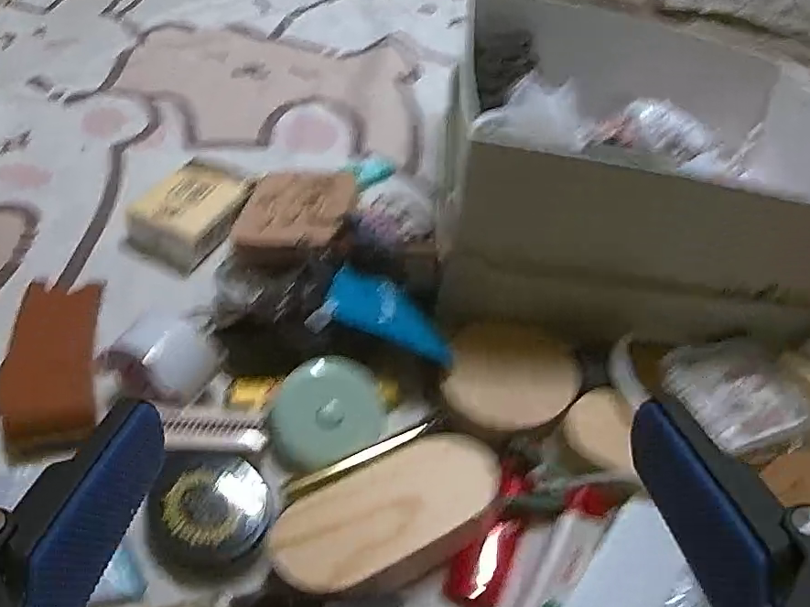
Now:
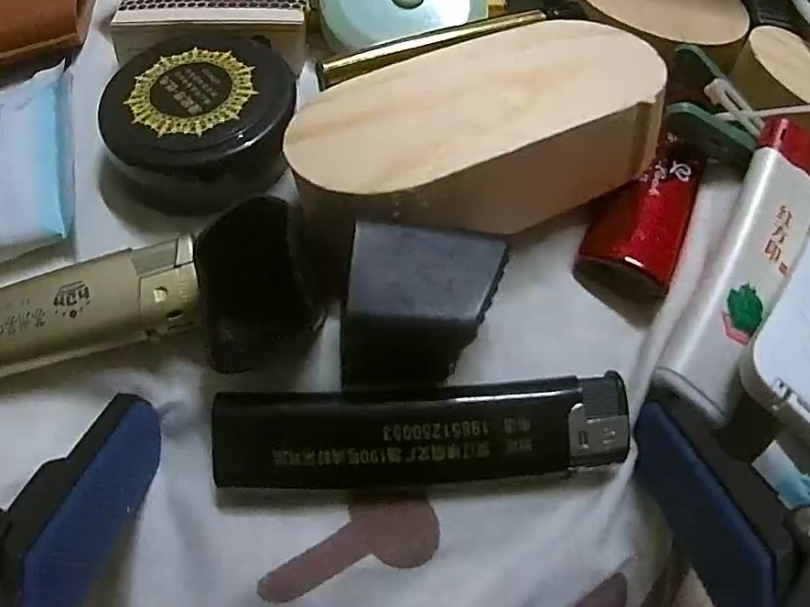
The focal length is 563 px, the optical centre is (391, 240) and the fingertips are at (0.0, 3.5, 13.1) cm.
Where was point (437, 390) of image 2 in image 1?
out of view
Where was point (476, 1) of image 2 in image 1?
[377, 417]
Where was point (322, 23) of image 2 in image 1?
[277, 446]
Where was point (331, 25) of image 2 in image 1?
[283, 447]
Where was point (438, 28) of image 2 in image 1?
[353, 451]
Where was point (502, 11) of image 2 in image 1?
[395, 417]
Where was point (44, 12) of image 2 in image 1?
[66, 404]
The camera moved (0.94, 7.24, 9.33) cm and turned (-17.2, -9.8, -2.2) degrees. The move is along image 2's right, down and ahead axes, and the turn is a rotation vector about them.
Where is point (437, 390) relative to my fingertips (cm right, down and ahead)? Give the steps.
Match in image 1: out of view, so can't triangulate
Depth by eye ≈ 9.9 cm
Right of the camera = (x − centre x) × depth ÷ focal length = (437 − 391) × 9.9 ÷ 563 = 0.8 cm
Down from the camera = (y − centre y) × depth ÷ focal length = (390 − 240) × 9.9 ÷ 563 = 2.6 cm
Offset = (right, down, depth) − fingertips = (0.8, 2.6, 9.9) − (0.0, 3.5, 13.1) = (0.8, -0.9, -3.2) cm
Is that point where the fingertips would close? maybe
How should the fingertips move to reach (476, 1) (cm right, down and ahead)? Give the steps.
Match in image 1: (377, 417)
Lens distortion: too large to triangulate
Depth by eye ≈ 15.3 cm
Right of the camera ≈ 2.5 cm
Down from the camera ≈ -7.0 cm
Offset = (right, down, depth) − fingertips = (2.5, -7.0, 15.3) − (0.0, 3.5, 13.1) = (2.5, -10.5, 2.2) cm
Is that point where the fingertips would close? no
